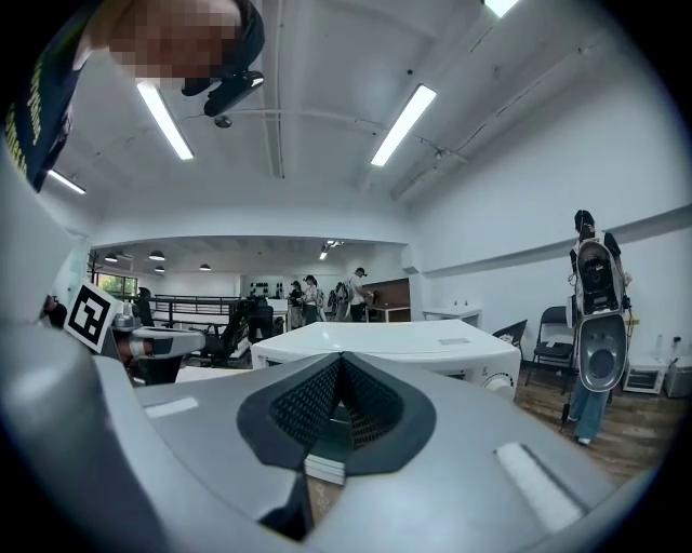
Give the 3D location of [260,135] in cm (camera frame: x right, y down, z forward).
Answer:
(-134.1, -217.1, 194.0)

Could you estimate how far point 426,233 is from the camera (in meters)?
3.164

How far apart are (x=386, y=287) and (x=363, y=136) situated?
3919 millimetres

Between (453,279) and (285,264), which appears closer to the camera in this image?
(453,279)

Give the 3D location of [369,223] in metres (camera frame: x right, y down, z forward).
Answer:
(0.495, -1.039, 3.279)

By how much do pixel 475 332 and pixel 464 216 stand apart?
9.377ft

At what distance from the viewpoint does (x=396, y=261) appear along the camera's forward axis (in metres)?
4.319

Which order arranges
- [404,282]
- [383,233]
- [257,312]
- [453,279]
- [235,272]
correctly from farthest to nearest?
[235,272] > [404,282] > [383,233] > [453,279] > [257,312]

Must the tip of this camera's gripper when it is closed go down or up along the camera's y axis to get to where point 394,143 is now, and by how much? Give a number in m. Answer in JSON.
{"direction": "up", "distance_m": 1.620}

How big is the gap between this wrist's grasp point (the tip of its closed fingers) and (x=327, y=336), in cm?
24.8

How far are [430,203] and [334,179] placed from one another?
2.049m

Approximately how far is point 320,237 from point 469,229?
2.576m

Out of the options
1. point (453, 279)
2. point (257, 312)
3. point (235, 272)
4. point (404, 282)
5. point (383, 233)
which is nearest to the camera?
point (257, 312)

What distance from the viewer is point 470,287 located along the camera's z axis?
2.305 meters

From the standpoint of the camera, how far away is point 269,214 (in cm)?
274.8

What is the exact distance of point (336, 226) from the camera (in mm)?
3082

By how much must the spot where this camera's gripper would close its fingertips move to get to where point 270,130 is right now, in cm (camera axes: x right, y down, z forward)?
(-108.1, -214.9, 170.1)

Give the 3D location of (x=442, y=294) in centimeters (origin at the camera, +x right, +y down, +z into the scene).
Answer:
(190.6, 41.6, 290.8)

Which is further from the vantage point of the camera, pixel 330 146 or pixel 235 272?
pixel 235 272

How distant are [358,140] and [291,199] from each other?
1586mm

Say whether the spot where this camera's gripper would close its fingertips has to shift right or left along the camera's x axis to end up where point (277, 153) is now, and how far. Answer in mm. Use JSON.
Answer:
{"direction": "left", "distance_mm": 1131}

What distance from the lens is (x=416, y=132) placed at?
1875 mm

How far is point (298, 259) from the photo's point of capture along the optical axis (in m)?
5.289

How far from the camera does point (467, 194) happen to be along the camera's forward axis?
7.044ft

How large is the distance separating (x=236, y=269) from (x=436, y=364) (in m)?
5.842

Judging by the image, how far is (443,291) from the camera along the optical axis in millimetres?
2881

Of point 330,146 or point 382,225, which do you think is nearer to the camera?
point 330,146
